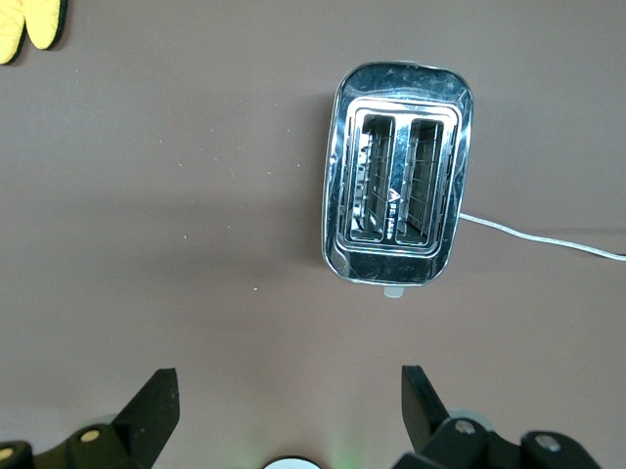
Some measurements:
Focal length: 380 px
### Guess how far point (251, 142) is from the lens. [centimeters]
Approximately 58.9 cm

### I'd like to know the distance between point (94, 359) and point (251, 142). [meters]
Approximately 0.481 m

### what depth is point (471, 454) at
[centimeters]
Approximately 9.3 cm

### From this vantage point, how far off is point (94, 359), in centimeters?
Approximately 67.5 cm

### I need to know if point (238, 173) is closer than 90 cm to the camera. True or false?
True

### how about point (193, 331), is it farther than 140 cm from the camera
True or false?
False

